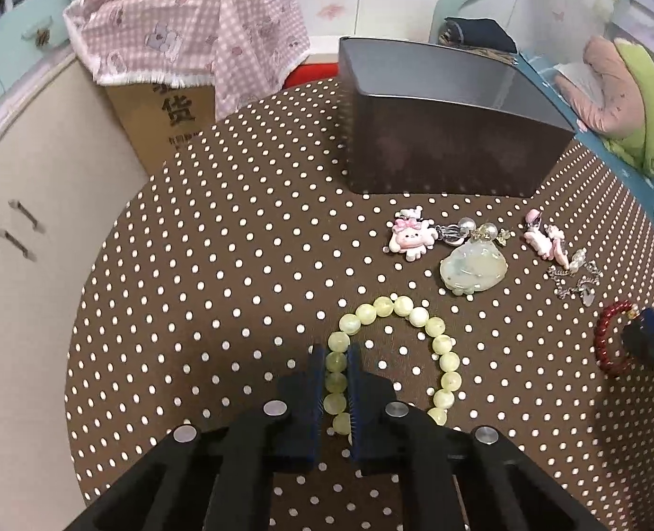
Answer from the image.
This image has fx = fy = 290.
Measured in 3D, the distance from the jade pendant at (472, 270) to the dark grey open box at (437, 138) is 7.4cm.
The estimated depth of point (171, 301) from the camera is 14.3cm.
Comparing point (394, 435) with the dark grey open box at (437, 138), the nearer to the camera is point (394, 435).
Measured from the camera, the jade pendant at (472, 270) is 14.3cm away.
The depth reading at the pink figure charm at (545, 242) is 15.3cm.
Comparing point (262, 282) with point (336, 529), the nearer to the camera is point (336, 529).
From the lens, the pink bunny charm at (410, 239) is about 14.7cm away.
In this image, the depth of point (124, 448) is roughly 10.3cm.
